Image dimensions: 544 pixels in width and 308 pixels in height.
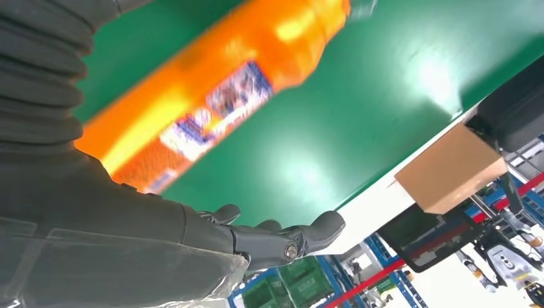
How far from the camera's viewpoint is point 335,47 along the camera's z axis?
31.8 cm

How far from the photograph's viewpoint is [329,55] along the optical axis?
32.4 cm

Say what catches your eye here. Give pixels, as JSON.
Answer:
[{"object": "bottle", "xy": [212, 109]}]
